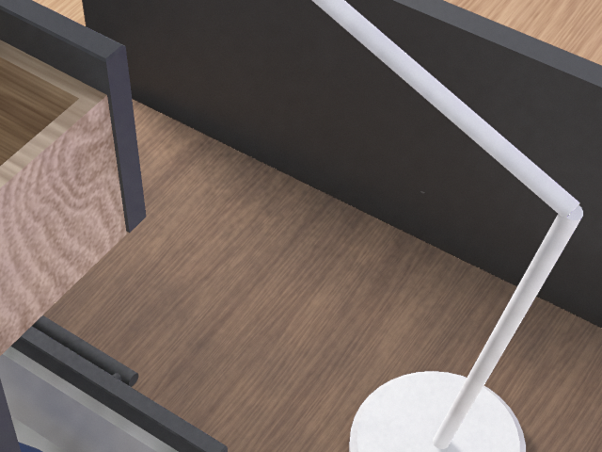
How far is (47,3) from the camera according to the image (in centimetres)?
250.9

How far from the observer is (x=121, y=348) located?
1.034 meters

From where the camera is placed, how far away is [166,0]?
1.112 meters

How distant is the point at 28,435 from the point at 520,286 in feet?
1.271

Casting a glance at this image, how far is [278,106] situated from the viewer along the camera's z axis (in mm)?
1118

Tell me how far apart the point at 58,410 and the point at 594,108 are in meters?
0.417

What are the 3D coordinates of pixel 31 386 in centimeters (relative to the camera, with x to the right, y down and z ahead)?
(-18.3, 10.9, 91.5)

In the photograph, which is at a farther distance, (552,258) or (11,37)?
(552,258)

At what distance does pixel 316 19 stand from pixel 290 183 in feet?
0.575

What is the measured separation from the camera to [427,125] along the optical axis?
1029 mm

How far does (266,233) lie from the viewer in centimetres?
111.2

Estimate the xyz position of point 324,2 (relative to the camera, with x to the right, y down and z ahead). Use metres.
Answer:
(0.013, -0.124, 0.749)

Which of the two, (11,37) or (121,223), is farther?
(121,223)

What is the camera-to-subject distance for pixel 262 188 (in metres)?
1.144

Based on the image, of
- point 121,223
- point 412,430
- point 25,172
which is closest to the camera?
point 25,172

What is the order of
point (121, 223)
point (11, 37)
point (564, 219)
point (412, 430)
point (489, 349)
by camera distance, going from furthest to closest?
1. point (412, 430)
2. point (489, 349)
3. point (564, 219)
4. point (121, 223)
5. point (11, 37)

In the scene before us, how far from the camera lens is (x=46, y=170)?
539mm

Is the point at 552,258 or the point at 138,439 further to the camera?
the point at 138,439

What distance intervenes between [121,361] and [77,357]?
14.4 centimetres

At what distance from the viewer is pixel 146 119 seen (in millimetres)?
1199

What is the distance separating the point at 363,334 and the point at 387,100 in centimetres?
18.1

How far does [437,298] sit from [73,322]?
0.938ft

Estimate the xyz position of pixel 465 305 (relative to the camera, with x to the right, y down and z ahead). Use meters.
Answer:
(0.129, 0.063, 1.063)
